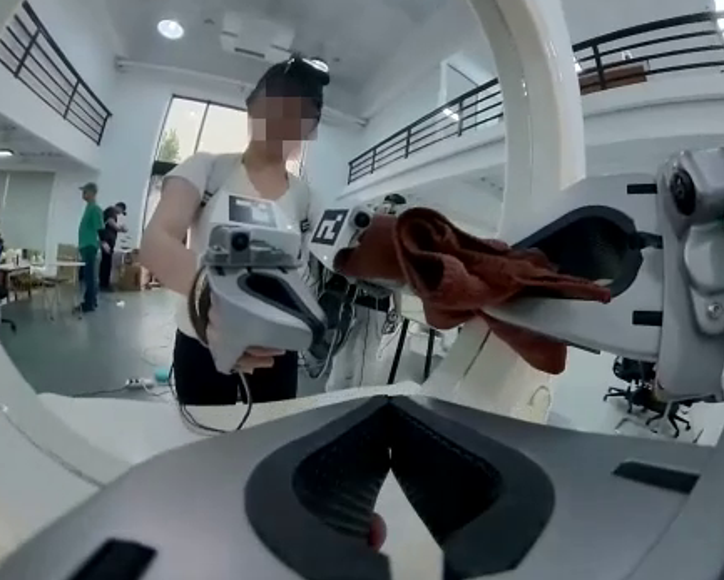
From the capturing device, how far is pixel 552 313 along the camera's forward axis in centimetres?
10.2

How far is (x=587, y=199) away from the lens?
98 millimetres

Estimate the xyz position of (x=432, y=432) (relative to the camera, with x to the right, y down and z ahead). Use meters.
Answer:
(0.022, 0.047, 0.075)

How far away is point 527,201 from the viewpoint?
206mm

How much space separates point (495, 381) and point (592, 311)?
0.126 m

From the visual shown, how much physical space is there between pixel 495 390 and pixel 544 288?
0.126 metres

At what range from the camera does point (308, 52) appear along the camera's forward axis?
3942 millimetres

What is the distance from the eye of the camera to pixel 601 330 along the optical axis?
8.3cm

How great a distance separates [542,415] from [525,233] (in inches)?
10.01

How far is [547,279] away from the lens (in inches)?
4.02

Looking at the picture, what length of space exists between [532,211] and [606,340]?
166 millimetres

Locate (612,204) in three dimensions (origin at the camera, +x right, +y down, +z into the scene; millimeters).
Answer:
(122, -40, 85)

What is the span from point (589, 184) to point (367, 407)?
0.159 meters

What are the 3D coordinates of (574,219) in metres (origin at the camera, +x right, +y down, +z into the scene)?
(0.110, -0.036, 0.102)

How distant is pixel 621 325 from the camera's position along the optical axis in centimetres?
7.5

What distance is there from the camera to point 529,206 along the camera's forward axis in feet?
0.670

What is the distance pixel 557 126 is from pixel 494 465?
28.2 cm

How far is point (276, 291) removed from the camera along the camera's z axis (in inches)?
7.41
